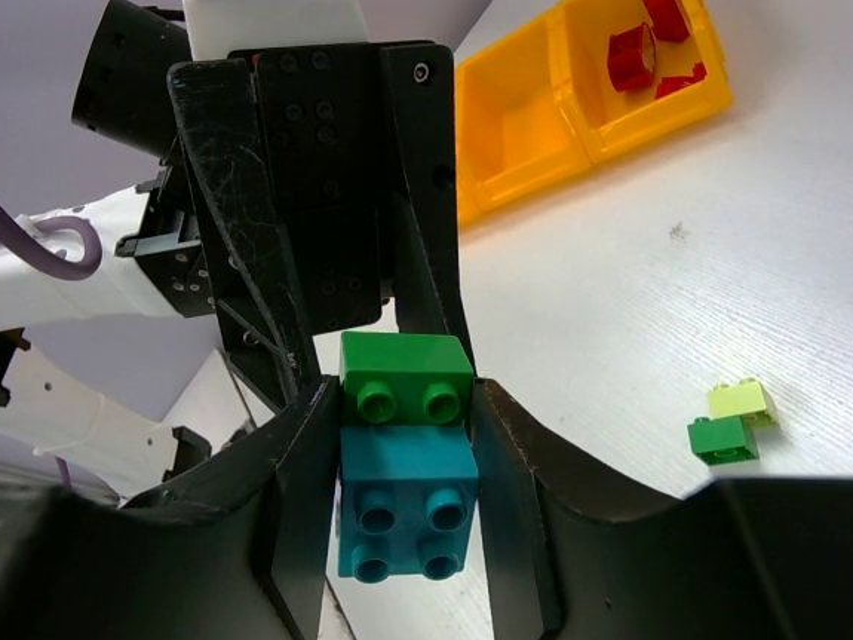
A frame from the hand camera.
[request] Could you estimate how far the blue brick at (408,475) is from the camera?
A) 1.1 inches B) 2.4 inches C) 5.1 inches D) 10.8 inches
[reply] C
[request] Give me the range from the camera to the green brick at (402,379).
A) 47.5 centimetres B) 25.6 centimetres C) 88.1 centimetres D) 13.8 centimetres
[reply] D
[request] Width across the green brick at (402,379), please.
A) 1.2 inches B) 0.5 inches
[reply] A
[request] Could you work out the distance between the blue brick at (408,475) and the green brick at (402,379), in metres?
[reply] 0.022 metres
